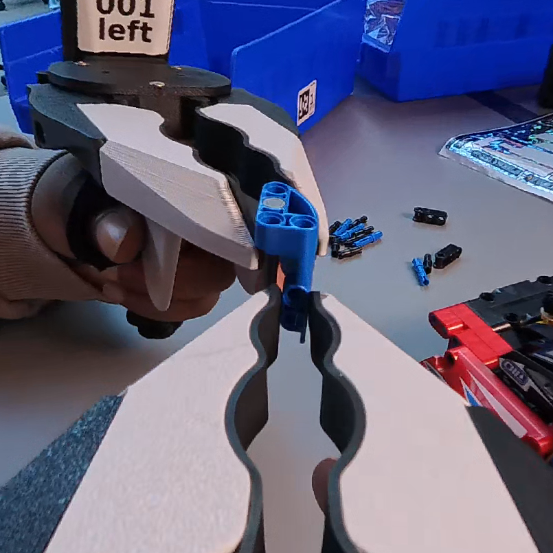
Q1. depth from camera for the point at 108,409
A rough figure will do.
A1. 9 centimetres.

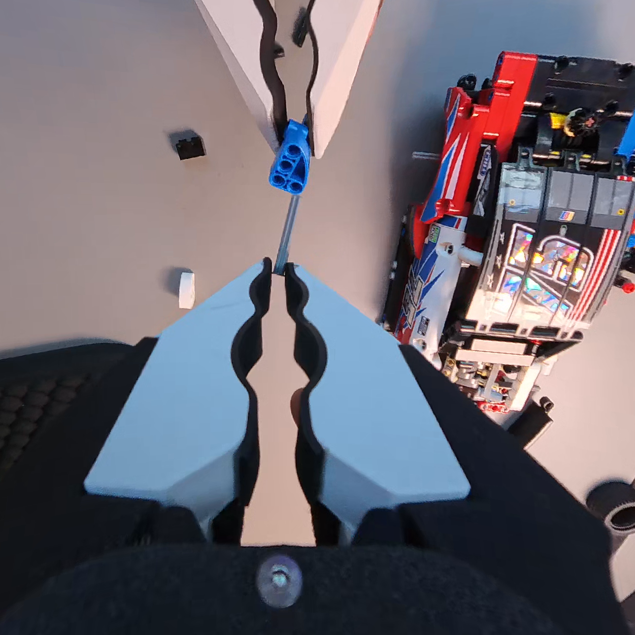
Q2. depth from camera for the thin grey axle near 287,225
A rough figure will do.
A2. 16 centimetres.

